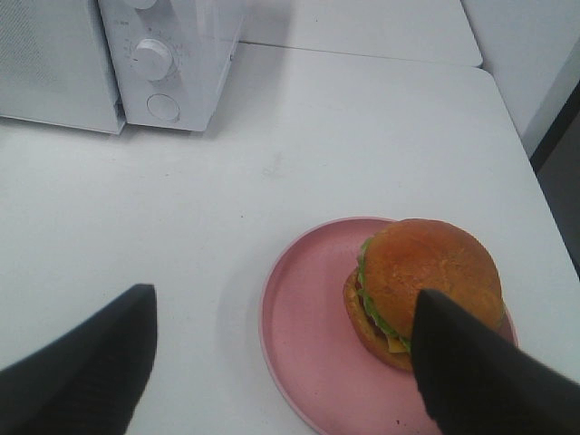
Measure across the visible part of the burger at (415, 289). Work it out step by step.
Physical span ≈ 11.5 cm
Opposite edges: (352, 320), (489, 254)
Apparent span = √((489 - 352)² + (320 - 254)²) = 152 px
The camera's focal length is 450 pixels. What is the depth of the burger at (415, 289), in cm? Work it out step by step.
Distance = focal length · physical span / apparent span = 450 · 11.5 / 152 = 34.0 cm
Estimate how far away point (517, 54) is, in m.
0.626
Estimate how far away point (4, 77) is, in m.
0.492
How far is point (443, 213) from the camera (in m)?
0.483
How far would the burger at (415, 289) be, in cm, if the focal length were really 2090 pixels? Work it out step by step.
Distance = focal length · physical span / apparent span = 2090 · 11.5 / 152 = 158.1 cm
